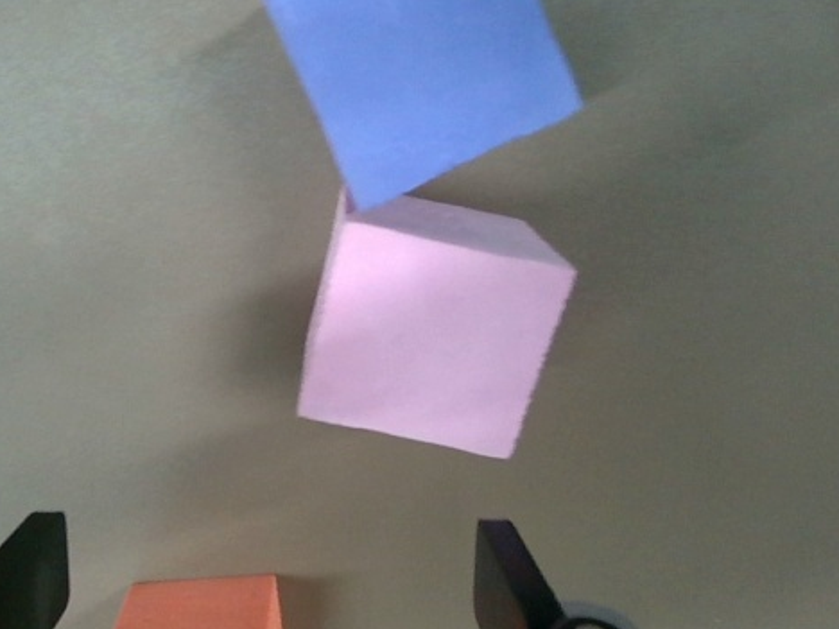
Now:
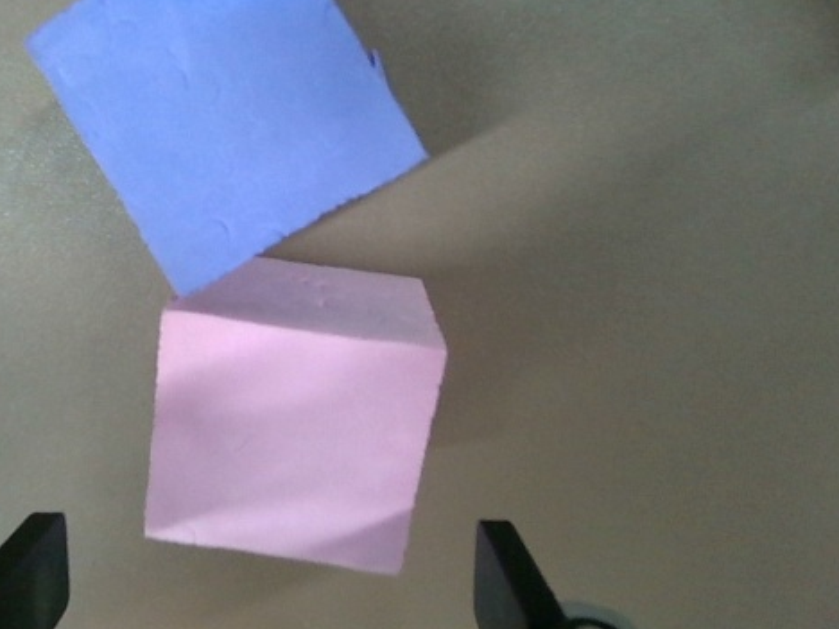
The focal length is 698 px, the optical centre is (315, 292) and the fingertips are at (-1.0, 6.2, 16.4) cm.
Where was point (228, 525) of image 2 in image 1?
[370, 410]
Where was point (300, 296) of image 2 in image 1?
[437, 222]
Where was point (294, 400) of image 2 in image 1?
[444, 305]
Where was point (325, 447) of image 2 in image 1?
[463, 347]
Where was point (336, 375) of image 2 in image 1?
[481, 286]
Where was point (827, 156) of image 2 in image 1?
out of view
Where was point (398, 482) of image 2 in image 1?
[518, 381]
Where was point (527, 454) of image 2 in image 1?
[597, 380]
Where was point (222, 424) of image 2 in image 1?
[380, 322]
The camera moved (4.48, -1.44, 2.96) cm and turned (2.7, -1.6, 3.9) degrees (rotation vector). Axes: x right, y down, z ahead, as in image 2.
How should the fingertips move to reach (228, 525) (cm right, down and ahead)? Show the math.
Match in image 1: (370, 410)
Lens distortion: small
With the camera's turn undone = (370, 410) rotated by (-2.7, 1.6, -3.9) degrees = (399, 440)
Shift in x = 399 - 228 = 171 px
Pixels from centre = 399 - 315 = 84 px
Depth = (focal length * move right - pixels from centre * move ahead) / shift = (698 * 4.48 - 84 * 2.96) / 171 = (3127.04 - 248.64) / 171 = 2878.4 / 171 = 16.8 cm
Right of the camera = (x - centre x) * depth / focal length = (228 - 315) * 16.8 / 698 = -2.1 cm
Down from the camera = (y - centre y) * depth / focal length = (525 - 292) * 16.8 / 698 = 5.6 cm
From the fingertips = (right, down, depth) - fingertips = (-2.1, 5.6, 16.8) - (-1.0, 6.2, 16.4) = (-1.1, -0.6, 0.4) cm
Between the fingers? yes
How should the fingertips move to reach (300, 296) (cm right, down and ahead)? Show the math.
Match in image 1: (437, 222)
Lens distortion: small
With the camera's turn undone = (437, 222) rotated by (-2.7, 1.6, -3.9) degrees = (453, 246)
Shift in x = 453 - 300 = 153 px
Pixels from centre = 453 - 315 = 138 px
Depth = (focal length * move right - pixels from centre * move ahead) / shift = (698 * 4.48 - 138 * 2.96) / 153 = (3127.04 - 408.48) / 153 = 2718.56 / 153 = 17.8 cm
Right of the camera = (x - centre x) * depth / focal length = (300 - 315) * 17.8 / 698 = -0.4 cm
Down from the camera = (y - centre y) * depth / focal length = (296 - 292) * 17.8 / 698 = 0.1 cm
From the fingertips = (right, down, depth) - fingertips = (-0.4, 0.1, 17.8) - (-1.0, 6.2, 16.4) = (0.6, -6.1, 1.4) cm
Between the fingers? no
